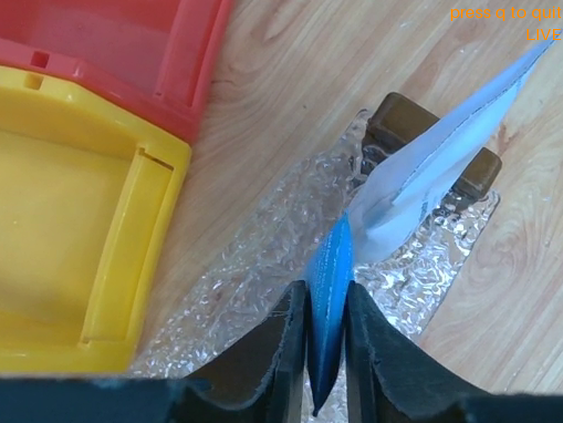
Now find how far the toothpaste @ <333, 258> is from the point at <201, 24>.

0.187 m

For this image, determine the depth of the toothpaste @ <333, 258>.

0.121 m

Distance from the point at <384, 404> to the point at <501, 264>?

0.238 m

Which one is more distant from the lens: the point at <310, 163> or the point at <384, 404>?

The point at <310, 163>

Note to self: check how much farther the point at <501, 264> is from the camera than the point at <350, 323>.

0.158 m

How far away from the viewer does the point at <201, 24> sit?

0.262 m

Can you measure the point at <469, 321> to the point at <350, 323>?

0.181 m

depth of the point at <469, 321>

0.264 m

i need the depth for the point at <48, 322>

0.267 m

